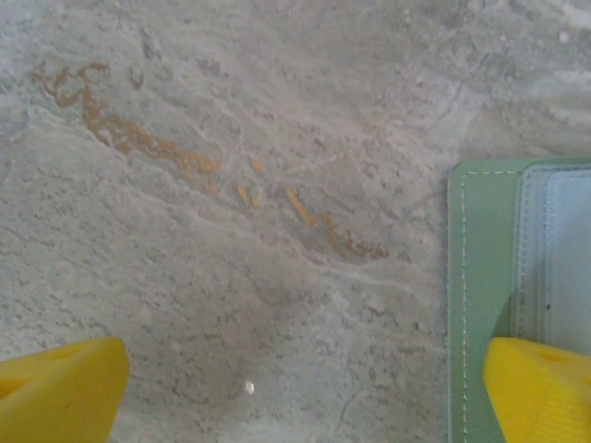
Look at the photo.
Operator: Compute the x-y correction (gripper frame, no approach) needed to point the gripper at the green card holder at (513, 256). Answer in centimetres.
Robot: Move 5.2 cm right and 2.5 cm up.
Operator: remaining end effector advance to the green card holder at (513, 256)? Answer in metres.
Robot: 0.009 m or so.
